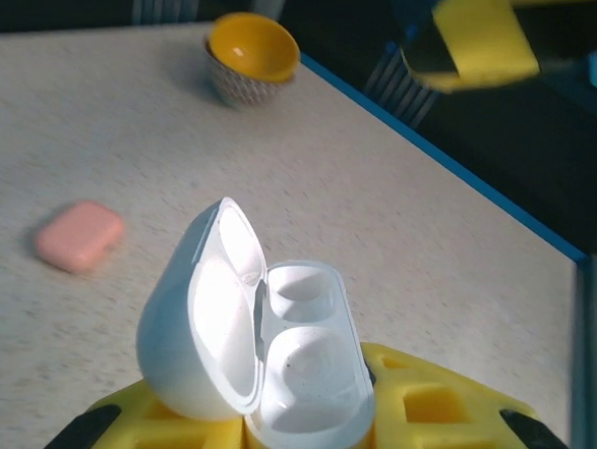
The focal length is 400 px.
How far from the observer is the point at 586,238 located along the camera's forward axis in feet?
2.09

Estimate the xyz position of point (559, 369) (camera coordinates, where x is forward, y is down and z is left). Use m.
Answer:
(0.418, 0.155, -0.280)

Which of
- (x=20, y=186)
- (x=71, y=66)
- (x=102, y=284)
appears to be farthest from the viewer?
(x=71, y=66)

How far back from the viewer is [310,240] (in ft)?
1.33

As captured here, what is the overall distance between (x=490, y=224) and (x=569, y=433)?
0.29 meters

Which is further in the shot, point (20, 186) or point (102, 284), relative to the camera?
point (20, 186)

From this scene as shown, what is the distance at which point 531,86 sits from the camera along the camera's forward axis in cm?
59.3

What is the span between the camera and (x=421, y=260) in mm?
454

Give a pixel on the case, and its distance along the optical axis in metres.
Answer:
(308, 383), 0.065 metres

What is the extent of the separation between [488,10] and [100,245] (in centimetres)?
27.9

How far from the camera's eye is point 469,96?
64.5 cm

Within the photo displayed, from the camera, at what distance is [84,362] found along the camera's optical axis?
0.817 ft

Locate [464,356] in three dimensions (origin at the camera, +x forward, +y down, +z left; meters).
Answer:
(0.377, 0.127, -0.159)

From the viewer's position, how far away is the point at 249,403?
0.187ft

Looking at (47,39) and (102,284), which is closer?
(102,284)

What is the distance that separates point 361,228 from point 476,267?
0.16 m

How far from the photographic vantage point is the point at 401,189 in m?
0.54

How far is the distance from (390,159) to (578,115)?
0.29 metres
